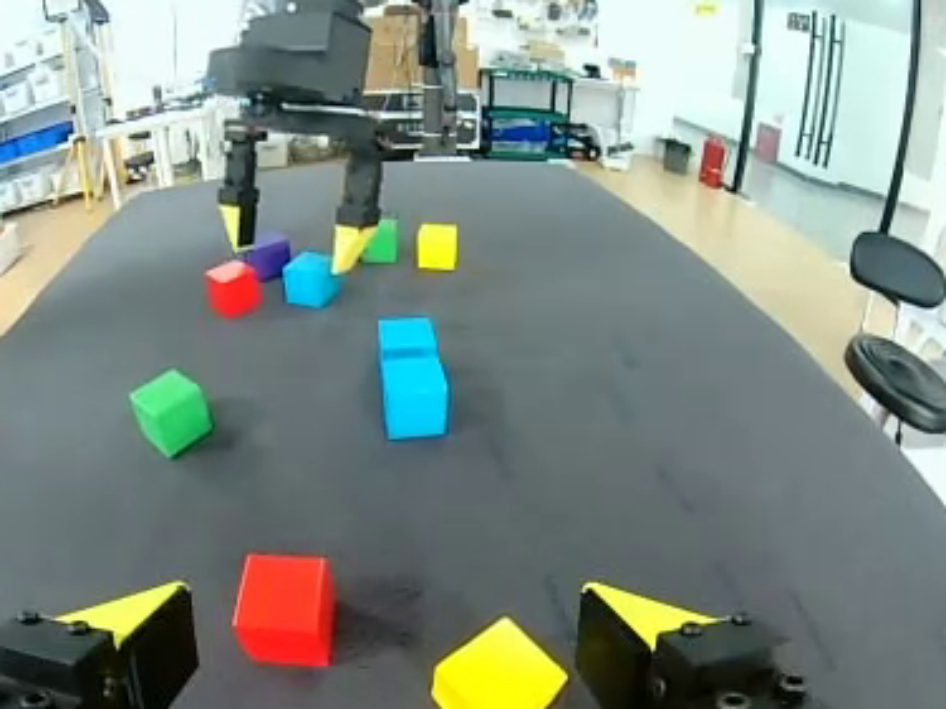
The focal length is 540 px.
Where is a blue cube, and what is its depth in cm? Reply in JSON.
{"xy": [414, 379], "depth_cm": 26.5}
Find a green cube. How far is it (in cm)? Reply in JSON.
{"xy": [172, 410], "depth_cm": 25.2}
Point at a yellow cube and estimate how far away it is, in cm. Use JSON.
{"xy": [498, 682], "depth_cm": 14.4}
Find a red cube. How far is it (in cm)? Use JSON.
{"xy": [283, 599], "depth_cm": 16.8}
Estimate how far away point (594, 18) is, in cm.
352.8
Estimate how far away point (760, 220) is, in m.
3.130
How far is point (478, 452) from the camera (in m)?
0.268
